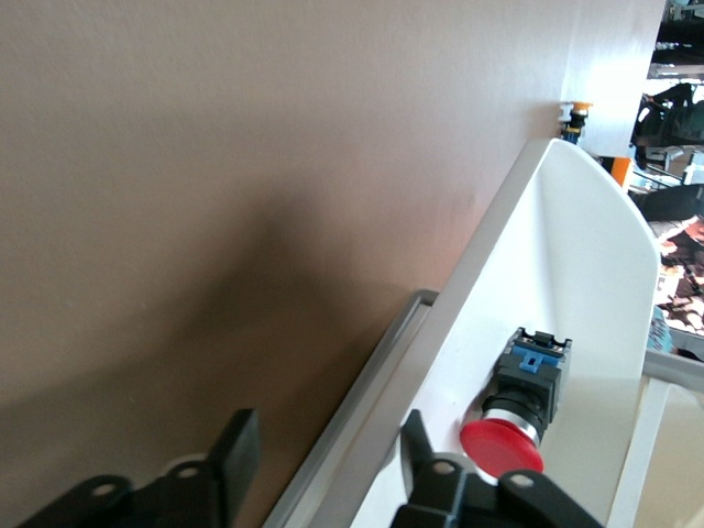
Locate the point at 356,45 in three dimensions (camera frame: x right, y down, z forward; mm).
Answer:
(1, -152, 289)

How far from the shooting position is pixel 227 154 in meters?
0.23

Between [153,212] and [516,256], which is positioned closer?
[153,212]

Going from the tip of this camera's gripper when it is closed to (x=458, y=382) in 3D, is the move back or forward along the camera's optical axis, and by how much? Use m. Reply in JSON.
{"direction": "forward", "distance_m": 0.043}

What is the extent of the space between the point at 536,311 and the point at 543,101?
0.45 meters

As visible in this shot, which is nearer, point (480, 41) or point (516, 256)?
point (516, 256)

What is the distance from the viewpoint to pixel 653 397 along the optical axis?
0.31 metres

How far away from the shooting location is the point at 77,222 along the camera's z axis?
18.3 centimetres

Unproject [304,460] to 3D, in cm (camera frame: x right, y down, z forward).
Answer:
(-4.3, 16.2, 35.9)

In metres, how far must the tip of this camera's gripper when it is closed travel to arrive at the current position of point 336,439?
0.20

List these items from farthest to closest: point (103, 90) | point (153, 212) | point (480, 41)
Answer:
1. point (480, 41)
2. point (153, 212)
3. point (103, 90)

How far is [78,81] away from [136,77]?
0.079 feet

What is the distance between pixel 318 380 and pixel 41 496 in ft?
0.62

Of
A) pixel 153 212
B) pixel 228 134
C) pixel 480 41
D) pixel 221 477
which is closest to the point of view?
pixel 221 477

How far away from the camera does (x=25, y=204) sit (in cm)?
16.8

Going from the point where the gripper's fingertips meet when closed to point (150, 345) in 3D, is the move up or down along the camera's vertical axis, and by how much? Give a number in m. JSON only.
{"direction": "up", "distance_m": 0.021}

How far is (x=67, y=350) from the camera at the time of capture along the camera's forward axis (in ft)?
0.63

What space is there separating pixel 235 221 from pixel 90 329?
9.3cm

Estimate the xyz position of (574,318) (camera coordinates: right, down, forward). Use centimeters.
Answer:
(15.3, 3.5, 29.7)

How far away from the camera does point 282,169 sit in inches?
10.43

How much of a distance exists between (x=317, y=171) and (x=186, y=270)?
0.11 metres

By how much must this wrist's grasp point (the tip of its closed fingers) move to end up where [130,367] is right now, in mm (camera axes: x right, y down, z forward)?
(-106, -11, 55)

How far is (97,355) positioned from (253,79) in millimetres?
164

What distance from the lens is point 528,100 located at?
0.56 meters

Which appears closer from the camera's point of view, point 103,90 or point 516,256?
point 103,90

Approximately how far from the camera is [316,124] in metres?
0.28

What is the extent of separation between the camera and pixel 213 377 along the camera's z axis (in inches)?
10.36
